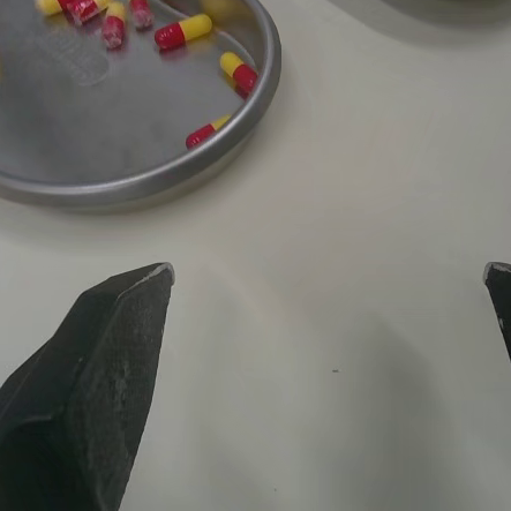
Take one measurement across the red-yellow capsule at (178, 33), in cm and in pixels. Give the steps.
Actual size ≈ 2.3 cm
Opposite edges: (157, 43), (210, 20)
Size in pixels = √((210 - 157)² + (43 - 20)²) = 58 px
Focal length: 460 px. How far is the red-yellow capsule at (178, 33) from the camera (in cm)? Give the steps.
Depth = focal length · actual size / size in pixels = 460 · 2.3 / 58 = 18.2 cm
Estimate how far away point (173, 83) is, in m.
0.171
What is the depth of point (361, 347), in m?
0.137
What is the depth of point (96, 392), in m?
0.062
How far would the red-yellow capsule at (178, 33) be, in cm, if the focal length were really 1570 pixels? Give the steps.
Depth = focal length · actual size / size in pixels = 1570 · 2.3 / 58 = 62.3 cm
